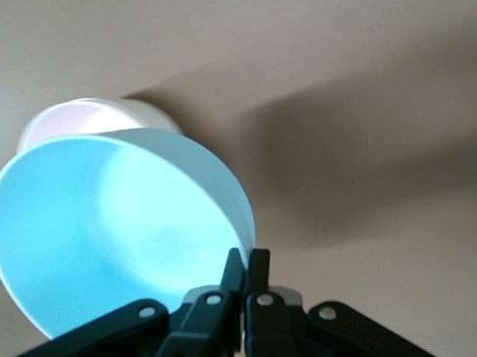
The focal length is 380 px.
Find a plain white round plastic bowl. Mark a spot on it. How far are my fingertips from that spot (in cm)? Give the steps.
Where the fingertips would meet: pixel (251, 272), depth ~ 16.4 cm
Plain white round plastic bowl: pixel (84, 115), depth ~ 28.1 cm
Forward = object depth - fingertip depth = 28.1 - 16.4 = 11.7 cm
Right of the fingertips ~ -13.2 cm
Down from the fingertips ~ -7.4 cm
Total distance = sqrt(forward**2 + right**2 + down**2) = sqrt(11.7**2 + (-13.2)**2 + (-7.4)**2) = 19.1 cm
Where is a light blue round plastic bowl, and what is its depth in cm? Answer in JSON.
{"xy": [104, 221], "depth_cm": 19.5}
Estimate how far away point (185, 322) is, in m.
0.106
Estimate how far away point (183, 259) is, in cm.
19.7
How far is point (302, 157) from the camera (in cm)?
28.1
